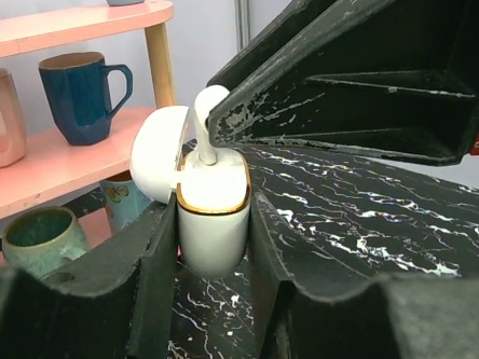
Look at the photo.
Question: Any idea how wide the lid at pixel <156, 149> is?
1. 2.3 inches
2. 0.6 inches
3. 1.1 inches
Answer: 2

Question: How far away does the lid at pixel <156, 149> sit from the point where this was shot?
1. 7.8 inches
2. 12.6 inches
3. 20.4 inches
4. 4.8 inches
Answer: 4

